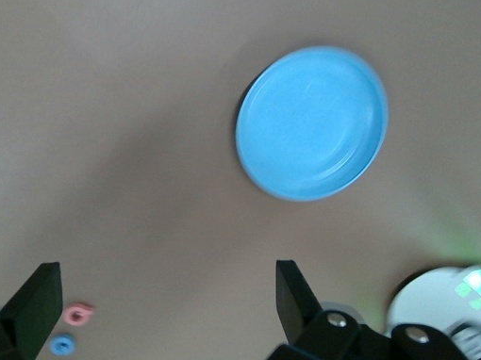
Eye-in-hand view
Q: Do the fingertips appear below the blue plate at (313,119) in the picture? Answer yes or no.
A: Yes.
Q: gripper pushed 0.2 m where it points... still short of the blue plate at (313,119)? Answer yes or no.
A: Yes.
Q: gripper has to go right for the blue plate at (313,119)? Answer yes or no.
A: Yes.
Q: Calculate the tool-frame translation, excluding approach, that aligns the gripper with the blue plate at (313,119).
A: Right 0.174 m, up 0.044 m.
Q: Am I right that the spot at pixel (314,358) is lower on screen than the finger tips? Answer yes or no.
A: Yes.
